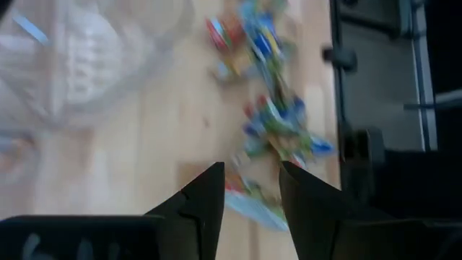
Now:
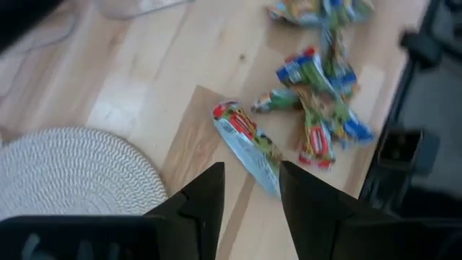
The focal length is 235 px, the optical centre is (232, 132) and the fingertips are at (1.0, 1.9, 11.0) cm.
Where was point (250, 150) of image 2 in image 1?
[246, 201]
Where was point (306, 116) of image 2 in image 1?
[279, 154]
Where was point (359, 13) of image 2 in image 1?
[286, 51]
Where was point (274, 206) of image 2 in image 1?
[280, 239]
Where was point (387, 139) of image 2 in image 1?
[344, 139]
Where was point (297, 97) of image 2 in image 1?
[267, 141]
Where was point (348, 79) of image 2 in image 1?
[298, 106]
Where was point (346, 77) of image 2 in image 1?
[297, 106]
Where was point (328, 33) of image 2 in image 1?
[269, 77]
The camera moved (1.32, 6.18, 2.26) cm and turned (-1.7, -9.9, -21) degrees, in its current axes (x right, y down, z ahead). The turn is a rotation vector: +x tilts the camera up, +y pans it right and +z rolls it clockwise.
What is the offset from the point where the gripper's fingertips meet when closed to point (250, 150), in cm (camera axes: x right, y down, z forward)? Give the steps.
Same point in image 1: (246, 201)
Lens distortion: small
Corrected for the turn = (246, 201) rotated by (1.7, 9.9, 21) degrees = (261, 202)
Shift in y = 202 - 150 = 52 px
Pixels from centre = 202 - 132 = 70 px
Depth = (focal length * move down - pixels from centre * move ahead) / shift = (235 * 6.18 - 70 * 2.26) / 52 = (1452.3 - 158.2) / 52 = 1294.1 / 52 = 24.9 cm
Right of the camera = (x - centre x) * depth / focal length = (250 - 232) * 24.9 / 235 = 1.9 cm
Down from the camera = (y - centre y) * depth / focal length = (150 - 132) * 24.9 / 235 = 1.9 cm
Offset = (right, down, depth) - fingertips = (1.9, 1.9, 24.9) - (1.0, 1.9, 11.0) = (0.9, 0.0, 13.9) cm
Between the fingers? no
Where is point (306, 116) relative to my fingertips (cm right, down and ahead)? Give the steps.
Same point in image 1: (279, 154)
Lens distortion: small
Corrected for the turn = (279, 154) rotated by (1.7, 9.9, 21) degrees = (312, 172)
Shift in y = 172 - 116 = 56 px
Pixels from centre = 172 - 132 = 40 px
Depth = (focal length * move down - pixels from centre * move ahead) / shift = (235 * 6.18 - 40 * 2.26) / 56 = (1452.3 - 90.4) / 56 = 1361.9 / 56 = 24.3 cm
Right of the camera = (x - centre x) * depth / focal length = (306 - 232) * 24.3 / 235 = 7.7 cm
Down from the camera = (y - centre y) * depth / focal length = (116 - 132) * 24.3 / 235 = -1.7 cm
Offset = (right, down, depth) - fingertips = (7.7, -1.7, 24.3) - (1.0, 1.9, 11.0) = (6.7, -3.6, 13.3) cm
Between the fingers? no
